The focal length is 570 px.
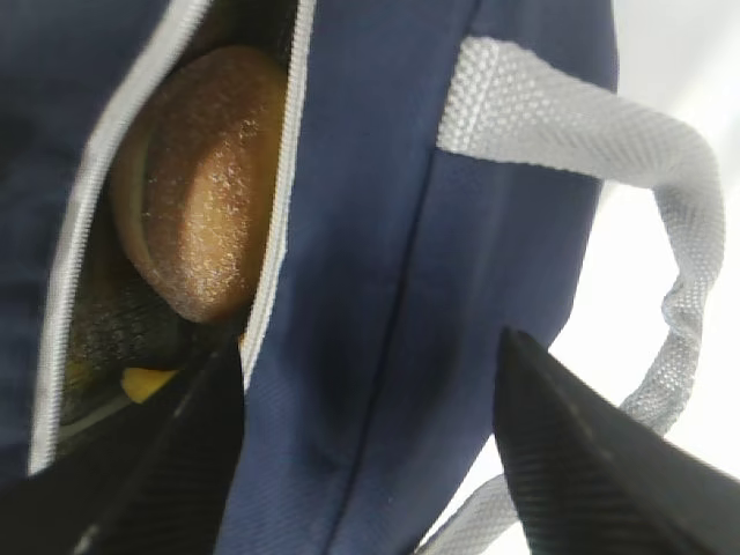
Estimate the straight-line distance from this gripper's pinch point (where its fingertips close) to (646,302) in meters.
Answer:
0.19

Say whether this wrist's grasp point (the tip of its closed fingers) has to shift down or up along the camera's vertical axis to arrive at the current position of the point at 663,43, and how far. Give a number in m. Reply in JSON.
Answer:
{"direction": "up", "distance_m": 0.119}

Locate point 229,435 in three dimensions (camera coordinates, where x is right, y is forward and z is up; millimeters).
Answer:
(-27, 109, -34)

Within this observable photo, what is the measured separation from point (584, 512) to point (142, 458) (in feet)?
0.20

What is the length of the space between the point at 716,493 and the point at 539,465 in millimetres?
33

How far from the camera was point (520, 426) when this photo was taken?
0.10 m

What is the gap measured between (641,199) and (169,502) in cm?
23.6

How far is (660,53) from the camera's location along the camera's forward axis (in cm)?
25.1

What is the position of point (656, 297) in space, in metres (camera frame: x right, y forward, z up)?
(0.129, 0.260, -0.019)

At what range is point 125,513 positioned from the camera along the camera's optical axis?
6.6 centimetres

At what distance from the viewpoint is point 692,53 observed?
0.25 meters

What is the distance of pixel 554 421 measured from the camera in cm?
8.9

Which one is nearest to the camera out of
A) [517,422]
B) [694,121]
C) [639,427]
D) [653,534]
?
[653,534]

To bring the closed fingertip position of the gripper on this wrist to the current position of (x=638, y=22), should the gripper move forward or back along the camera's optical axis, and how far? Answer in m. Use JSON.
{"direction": "forward", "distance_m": 0.132}

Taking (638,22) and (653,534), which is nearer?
(653,534)

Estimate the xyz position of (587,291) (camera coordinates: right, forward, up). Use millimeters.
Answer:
(102, 269, -17)

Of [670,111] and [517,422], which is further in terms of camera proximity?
[670,111]

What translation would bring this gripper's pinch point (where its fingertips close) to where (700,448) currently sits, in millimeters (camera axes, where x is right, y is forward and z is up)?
(150, 139, -62)

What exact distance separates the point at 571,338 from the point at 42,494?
9.73 inches

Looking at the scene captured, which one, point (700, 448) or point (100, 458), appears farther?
point (700, 448)

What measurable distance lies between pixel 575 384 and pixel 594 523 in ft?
0.08

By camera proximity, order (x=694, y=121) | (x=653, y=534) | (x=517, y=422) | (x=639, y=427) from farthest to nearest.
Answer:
1. (x=694, y=121)
2. (x=517, y=422)
3. (x=639, y=427)
4. (x=653, y=534)

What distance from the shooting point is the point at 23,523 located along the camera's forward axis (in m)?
0.06

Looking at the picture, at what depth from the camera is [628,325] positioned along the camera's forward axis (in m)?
0.27

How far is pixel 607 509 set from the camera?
7.1 cm

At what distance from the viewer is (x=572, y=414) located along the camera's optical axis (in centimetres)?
8.6
